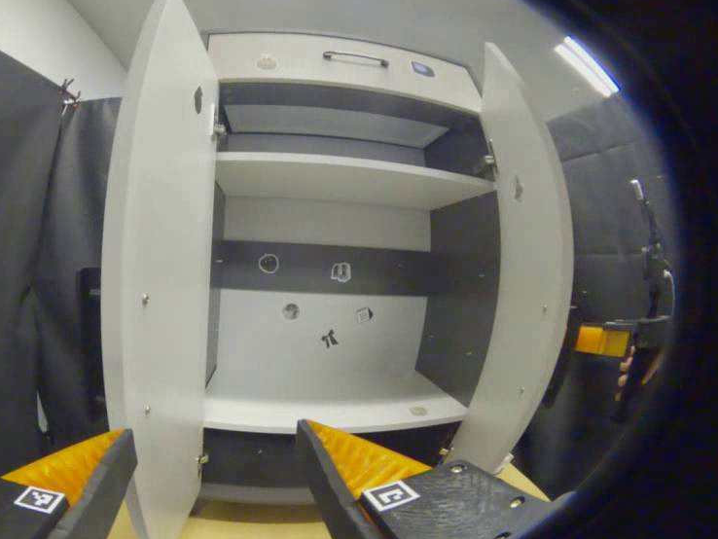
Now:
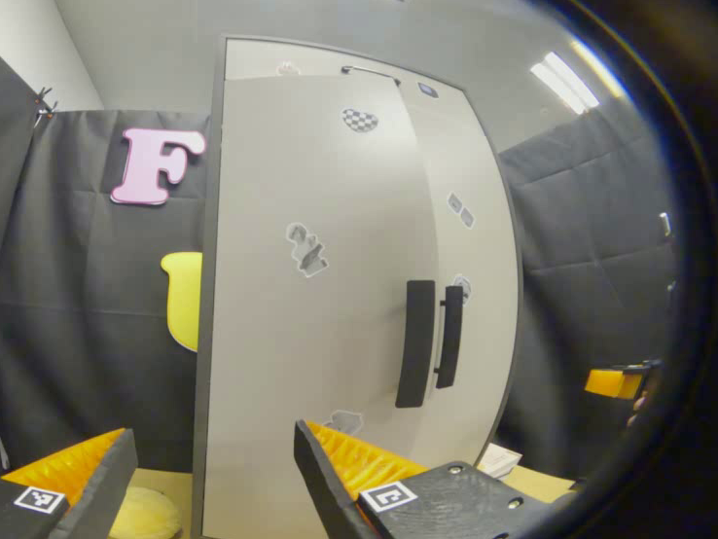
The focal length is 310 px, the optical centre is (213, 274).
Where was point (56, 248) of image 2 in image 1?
[89, 228]
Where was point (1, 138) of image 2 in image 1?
[30, 133]
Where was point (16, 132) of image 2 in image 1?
[43, 125]
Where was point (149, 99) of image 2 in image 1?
hidden
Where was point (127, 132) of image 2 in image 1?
hidden
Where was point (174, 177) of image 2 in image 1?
hidden
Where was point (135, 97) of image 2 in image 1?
hidden
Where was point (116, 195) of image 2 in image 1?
hidden
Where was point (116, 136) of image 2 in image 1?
hidden
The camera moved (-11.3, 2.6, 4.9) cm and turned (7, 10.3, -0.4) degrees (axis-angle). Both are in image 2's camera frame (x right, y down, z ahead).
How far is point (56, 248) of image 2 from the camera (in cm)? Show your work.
Same point in image 1: (89, 228)
Lens distortion: too large to triangulate
Estimated depth ≈ 86.0 cm
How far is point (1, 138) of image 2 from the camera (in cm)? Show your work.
Same point in image 1: (30, 133)
Lens distortion: too large to triangulate
Estimated depth ≈ 76.6 cm
